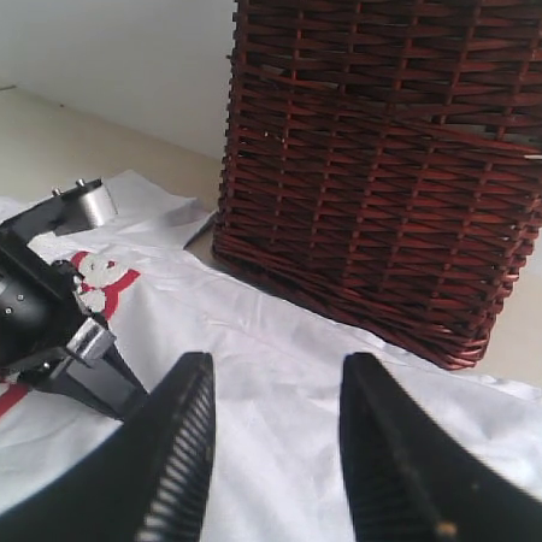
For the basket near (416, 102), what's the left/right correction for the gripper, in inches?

It comes to 4.1 inches to the right.

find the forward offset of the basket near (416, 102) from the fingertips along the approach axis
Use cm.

It's 32.8 centimeters.

